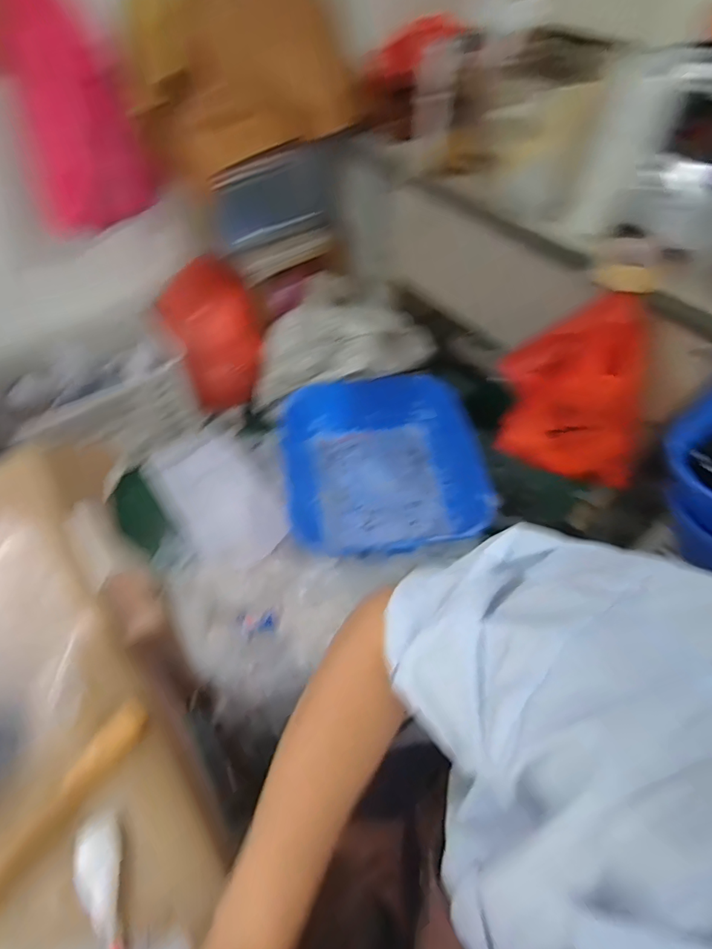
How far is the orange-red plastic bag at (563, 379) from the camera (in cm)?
94.8
